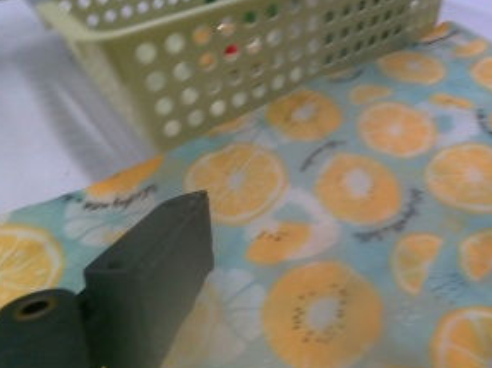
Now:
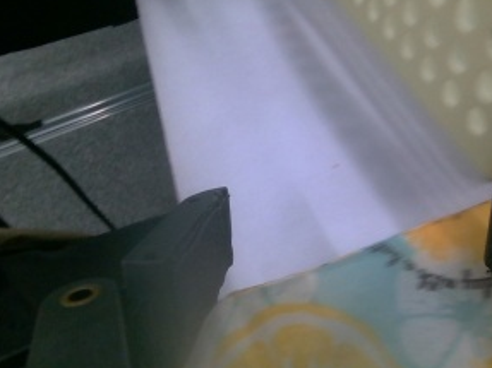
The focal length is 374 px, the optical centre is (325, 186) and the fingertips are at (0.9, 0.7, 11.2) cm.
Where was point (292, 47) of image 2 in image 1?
[51, 109]
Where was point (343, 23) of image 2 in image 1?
[93, 90]
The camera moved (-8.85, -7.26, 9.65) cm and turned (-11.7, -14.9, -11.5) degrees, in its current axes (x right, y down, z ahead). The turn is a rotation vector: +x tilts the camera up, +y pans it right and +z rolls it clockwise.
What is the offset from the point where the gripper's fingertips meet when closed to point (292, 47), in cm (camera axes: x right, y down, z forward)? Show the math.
In image 1: (51, 109)
Lens distortion: small
With the camera's turn undone = (51, 109) rotated by (11.7, 14.9, 11.5) degrees = (191, 0)
Shift in x = 191 - 292 = -101 px
Pixels from centre = 191 - 325 = -134 px
Depth = (focal length · move right - pixels from centre · move ahead) / shift = (374 · (-8.85) - (-134) · 9.65) / (-101) = (-3309.9 - (-1293.1)) / (-101) = -2016.8 / (-101) = 20.0 cm
Right of the camera = (x - centre x) · depth / focal length = (292 - 325) · 20.0 / 374 = -1.8 cm
Down from the camera = (y - centre y) · depth / focal length = (47 - 186) · 20.0 / 374 = -7.4 cm
Offset = (right, down, depth) - fingertips = (-1.8, -7.4, 20.0) - (0.9, 0.7, 11.2) = (-2.7, -8.1, 8.8) cm
Is that point where the fingertips would close? no
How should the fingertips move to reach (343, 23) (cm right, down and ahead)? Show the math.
In image 1: (93, 90)
Lens distortion: small
With the camera's turn undone = (93, 90) rotated by (11.7, 14.9, 11.5) degrees = (227, -16)
Shift in x = 227 - 343 = -116 px
Pixels from centre = 227 - 325 = -98 px
Depth = (focal length · move right - pixels from centre · move ahead) / shift = (374 · (-8.85) - (-98) · 9.65) / (-116) = (-3309.9 - (-945.7)) / (-116) = -2364.2 / (-116) = 20.4 cm
Right of the camera = (x - centre x) · depth / focal length = (343 - 325) · 20.4 / 374 = 1.0 cm
Down from the camera = (y - centre y) · depth / focal length = (23 - 186) · 20.4 / 374 = -8.9 cm
Offset = (right, down, depth) - fingertips = (1.0, -8.9, 20.4) - (0.9, 0.7, 11.2) = (0.1, -9.6, 9.2) cm
Is that point where the fingertips would close? no
